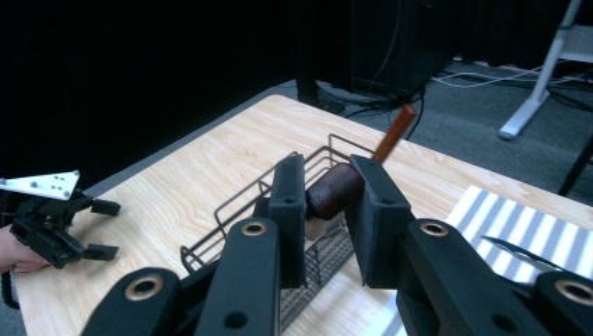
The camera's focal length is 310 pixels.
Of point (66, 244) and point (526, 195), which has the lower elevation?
Point (526, 195).
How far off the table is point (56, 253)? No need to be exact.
Around 6 centimetres.
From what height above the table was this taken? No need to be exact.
Around 35 centimetres.
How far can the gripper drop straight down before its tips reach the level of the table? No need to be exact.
Around 27 centimetres.
